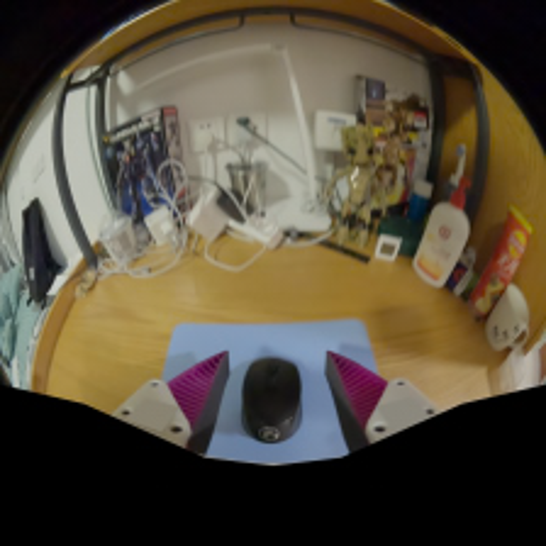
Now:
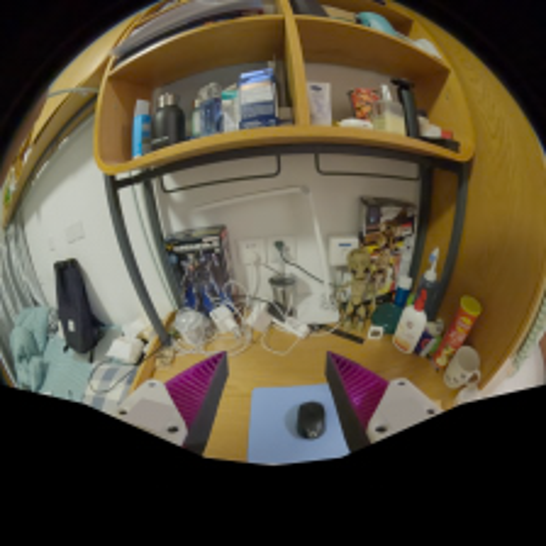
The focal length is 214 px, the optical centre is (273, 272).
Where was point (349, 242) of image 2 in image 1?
[344, 119]
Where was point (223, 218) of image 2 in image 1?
[172, 96]
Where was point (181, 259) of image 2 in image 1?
[117, 150]
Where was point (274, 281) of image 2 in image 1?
[232, 166]
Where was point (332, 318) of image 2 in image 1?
[320, 224]
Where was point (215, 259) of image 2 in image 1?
[154, 141]
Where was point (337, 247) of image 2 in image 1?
[326, 123]
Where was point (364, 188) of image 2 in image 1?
[361, 69]
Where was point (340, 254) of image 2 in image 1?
[330, 134]
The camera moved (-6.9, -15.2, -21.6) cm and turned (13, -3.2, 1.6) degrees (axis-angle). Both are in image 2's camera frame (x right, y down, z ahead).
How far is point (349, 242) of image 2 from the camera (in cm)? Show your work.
Same point in image 1: (344, 119)
Lens distortion: too large to triangulate
Depth by eye ≈ 61.4 cm
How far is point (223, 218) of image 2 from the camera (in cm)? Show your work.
Same point in image 1: (172, 96)
Lens distortion: too large to triangulate
Depth by eye ≈ 63.7 cm
